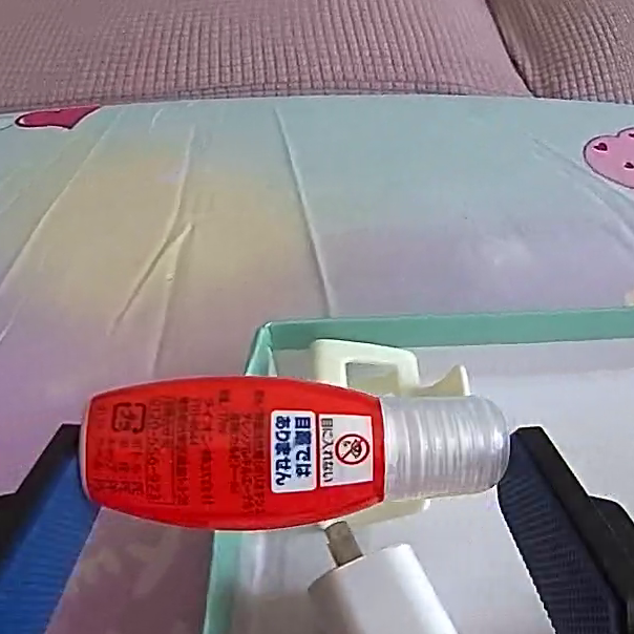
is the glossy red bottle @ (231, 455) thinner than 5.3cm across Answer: Yes
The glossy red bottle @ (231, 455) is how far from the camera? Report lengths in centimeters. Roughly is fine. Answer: 10cm
